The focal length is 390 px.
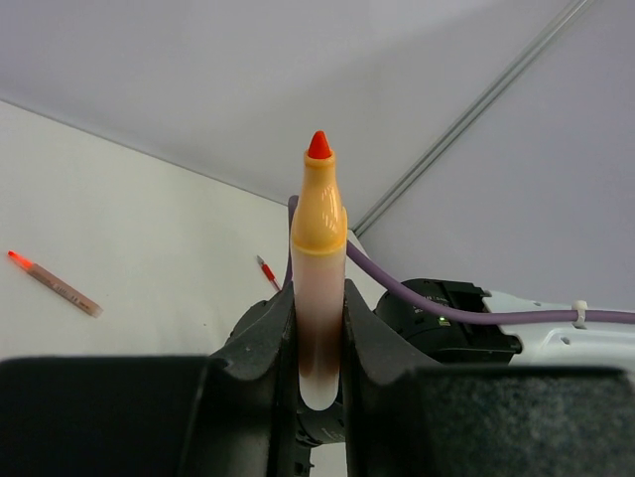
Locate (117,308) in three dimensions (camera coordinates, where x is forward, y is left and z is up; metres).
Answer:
(0.429, 0.228, -0.076)

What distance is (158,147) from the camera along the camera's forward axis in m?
0.708

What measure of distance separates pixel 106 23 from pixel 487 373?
2.226ft

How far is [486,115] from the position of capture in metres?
0.955

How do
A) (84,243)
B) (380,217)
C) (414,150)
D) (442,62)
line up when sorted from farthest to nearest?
(380,217), (414,150), (442,62), (84,243)

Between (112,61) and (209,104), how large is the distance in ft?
0.535

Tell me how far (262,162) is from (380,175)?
0.338 meters

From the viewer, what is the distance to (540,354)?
227 millimetres

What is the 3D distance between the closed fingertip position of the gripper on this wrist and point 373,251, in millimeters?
968

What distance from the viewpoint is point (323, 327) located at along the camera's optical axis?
0.378 ft

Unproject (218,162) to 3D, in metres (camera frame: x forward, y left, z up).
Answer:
(0.787, 0.211, 0.157)

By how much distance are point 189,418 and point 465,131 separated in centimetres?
106.6

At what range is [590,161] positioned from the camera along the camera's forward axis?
784 mm

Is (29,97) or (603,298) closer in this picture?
(29,97)

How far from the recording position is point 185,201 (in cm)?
66.2

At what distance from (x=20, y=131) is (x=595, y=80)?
103.9 centimetres

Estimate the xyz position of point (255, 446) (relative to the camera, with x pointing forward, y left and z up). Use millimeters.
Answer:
(57, 10, -31)

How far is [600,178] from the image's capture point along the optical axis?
766 mm

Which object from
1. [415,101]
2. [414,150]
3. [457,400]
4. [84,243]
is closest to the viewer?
[457,400]

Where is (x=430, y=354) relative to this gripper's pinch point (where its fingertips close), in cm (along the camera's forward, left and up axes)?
(6.2, -6.0, -4.4)

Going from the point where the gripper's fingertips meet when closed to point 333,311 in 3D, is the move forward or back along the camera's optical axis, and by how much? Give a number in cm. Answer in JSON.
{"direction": "back", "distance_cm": 3.7}

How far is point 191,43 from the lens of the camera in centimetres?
60.6

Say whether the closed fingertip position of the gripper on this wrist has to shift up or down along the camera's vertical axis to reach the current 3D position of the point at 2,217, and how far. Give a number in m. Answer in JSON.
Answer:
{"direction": "up", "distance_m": 0.043}

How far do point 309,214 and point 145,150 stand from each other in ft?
2.332

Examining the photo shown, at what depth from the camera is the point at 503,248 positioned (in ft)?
2.848

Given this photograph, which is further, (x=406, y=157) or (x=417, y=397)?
(x=406, y=157)

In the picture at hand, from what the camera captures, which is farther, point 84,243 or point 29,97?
point 29,97
